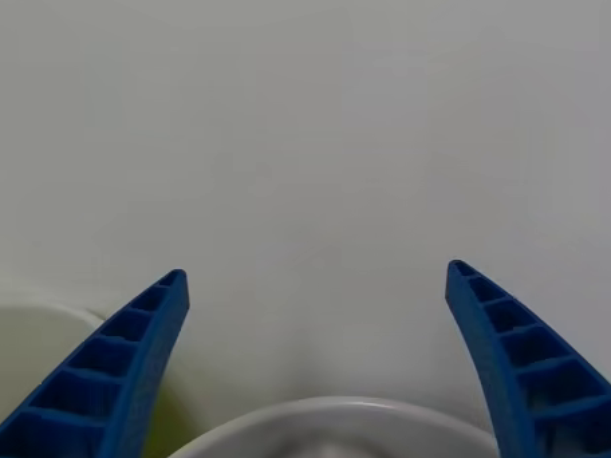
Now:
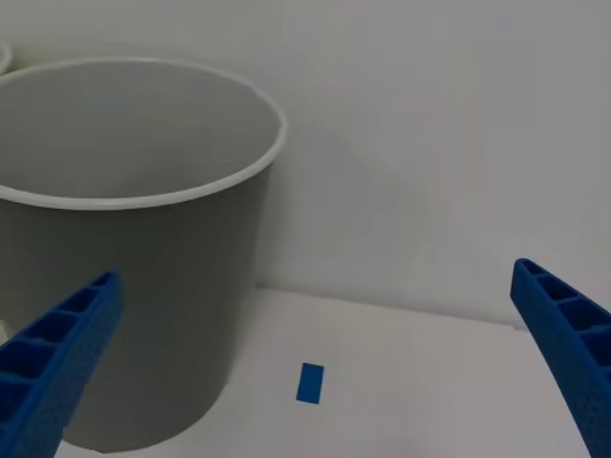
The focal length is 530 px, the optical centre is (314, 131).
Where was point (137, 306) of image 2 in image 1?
out of view
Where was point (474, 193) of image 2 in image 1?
out of view
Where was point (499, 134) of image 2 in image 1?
out of view
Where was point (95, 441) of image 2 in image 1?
out of view
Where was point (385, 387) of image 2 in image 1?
out of view
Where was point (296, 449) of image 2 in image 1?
out of view
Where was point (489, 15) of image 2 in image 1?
out of view
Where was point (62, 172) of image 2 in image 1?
out of view
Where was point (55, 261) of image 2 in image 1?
out of view
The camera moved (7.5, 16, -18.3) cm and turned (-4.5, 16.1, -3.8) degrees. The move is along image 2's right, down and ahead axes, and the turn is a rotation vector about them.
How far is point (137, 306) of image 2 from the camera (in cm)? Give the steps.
In image 1: out of view, so can't triangulate
Depth ≈ 29.6 cm
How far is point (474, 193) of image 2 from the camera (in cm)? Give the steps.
In image 1: out of view, so can't triangulate
Depth ≈ 47.2 cm
